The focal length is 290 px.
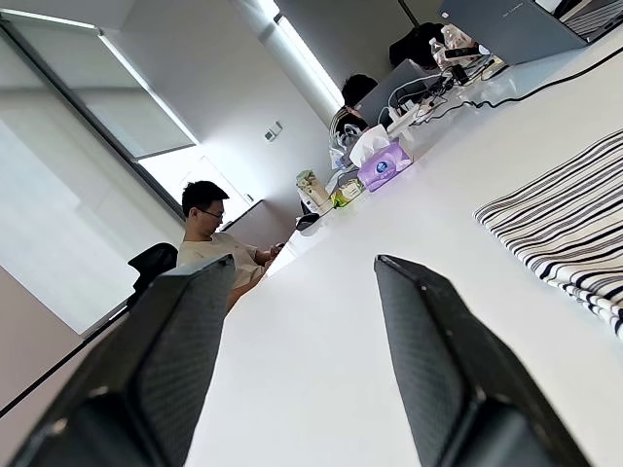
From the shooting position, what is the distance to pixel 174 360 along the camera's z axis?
0.206 feet

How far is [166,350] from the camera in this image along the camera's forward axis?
0.198ft

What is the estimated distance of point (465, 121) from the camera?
26.14 inches

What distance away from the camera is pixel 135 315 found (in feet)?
0.208

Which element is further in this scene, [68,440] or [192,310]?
[192,310]

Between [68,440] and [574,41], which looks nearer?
[68,440]

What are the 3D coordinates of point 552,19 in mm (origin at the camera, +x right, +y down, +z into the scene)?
(396, -380, 477)

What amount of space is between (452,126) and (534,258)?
2.005ft

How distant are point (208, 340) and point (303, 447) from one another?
210mm

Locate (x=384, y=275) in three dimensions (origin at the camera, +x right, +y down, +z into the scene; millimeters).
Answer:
(23, 9, 95)

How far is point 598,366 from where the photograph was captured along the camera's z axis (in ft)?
0.468

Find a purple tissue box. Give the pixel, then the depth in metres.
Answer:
[382, 165], 0.723 metres

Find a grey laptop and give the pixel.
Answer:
(505,24)

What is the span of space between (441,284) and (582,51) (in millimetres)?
658

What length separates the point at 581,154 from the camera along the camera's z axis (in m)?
0.270

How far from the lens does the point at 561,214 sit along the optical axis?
23.3cm

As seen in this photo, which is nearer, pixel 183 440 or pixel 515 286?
pixel 183 440

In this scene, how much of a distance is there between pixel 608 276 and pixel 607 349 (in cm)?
4.6

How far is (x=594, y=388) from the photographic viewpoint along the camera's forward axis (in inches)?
5.39
